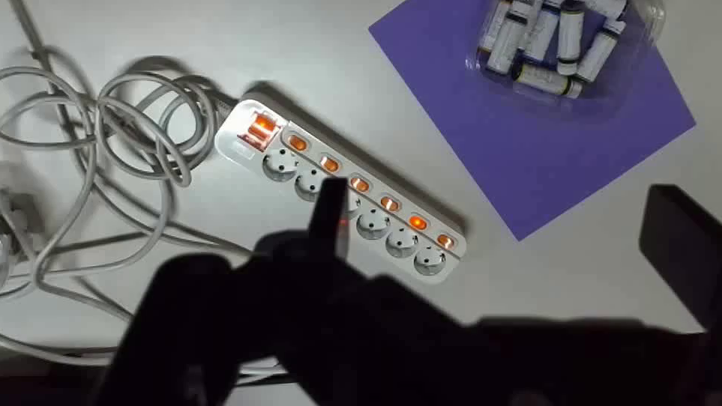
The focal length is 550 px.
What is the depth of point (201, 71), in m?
0.59
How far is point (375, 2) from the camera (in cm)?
58.8
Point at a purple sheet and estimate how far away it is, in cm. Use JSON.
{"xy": [540, 159], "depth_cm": 66.5}
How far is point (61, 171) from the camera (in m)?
0.61
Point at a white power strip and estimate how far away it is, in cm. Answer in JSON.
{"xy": [268, 141], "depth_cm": 59.0}
